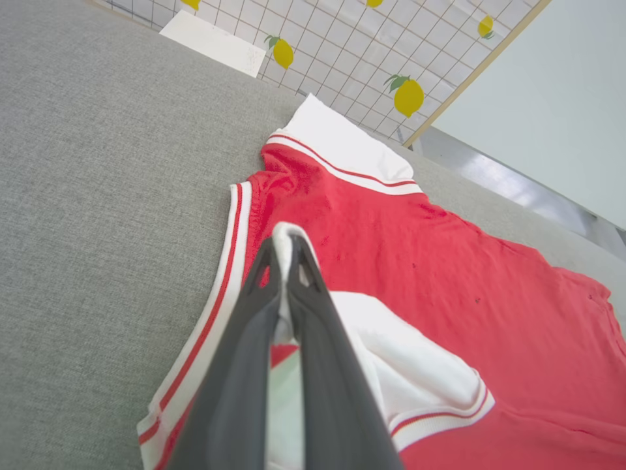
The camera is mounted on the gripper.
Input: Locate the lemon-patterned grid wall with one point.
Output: (377, 59)
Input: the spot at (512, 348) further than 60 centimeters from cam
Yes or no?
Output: No
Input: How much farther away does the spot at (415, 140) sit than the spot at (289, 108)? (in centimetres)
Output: 62.8 centimeters
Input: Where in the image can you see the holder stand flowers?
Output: Can't see any holder stand flowers
